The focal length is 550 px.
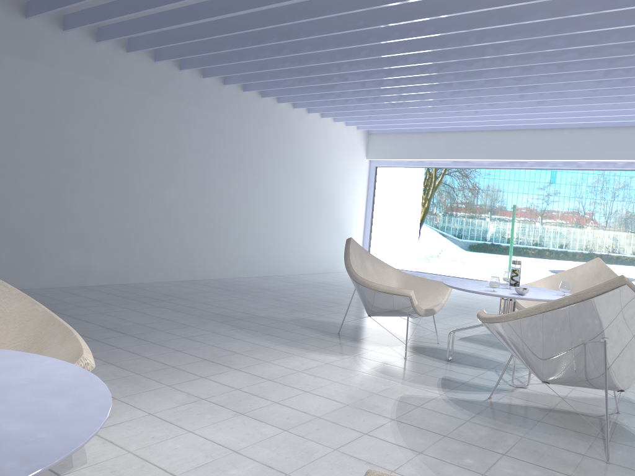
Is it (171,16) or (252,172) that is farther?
(252,172)

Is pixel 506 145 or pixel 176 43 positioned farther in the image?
pixel 506 145

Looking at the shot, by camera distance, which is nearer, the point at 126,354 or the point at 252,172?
the point at 126,354

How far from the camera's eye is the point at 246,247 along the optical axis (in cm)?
750

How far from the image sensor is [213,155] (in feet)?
22.6

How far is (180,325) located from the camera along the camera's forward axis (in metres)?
4.14

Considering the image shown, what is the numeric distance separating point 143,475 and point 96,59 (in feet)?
15.8

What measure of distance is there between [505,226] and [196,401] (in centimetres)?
859

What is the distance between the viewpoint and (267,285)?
685 cm

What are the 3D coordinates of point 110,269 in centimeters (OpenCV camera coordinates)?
(-220, 33, 585)

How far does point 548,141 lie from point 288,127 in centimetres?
377

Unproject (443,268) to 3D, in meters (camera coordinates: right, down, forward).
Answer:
(2.47, 0.59, 10.76)

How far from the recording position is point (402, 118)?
816 centimetres

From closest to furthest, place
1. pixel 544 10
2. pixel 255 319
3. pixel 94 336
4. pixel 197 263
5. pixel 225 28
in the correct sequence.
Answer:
pixel 94 336, pixel 544 10, pixel 255 319, pixel 225 28, pixel 197 263

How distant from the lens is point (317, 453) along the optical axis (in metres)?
2.07

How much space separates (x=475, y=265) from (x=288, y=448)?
8.84m

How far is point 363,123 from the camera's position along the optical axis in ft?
29.4

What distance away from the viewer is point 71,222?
5455 millimetres

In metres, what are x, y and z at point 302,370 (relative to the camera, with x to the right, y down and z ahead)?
(-0.09, 0.77, 3.19)

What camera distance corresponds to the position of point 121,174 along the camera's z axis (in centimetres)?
586

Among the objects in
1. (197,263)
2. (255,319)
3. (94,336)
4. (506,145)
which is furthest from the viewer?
(506,145)

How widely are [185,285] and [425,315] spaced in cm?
332

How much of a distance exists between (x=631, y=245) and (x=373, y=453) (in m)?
8.35
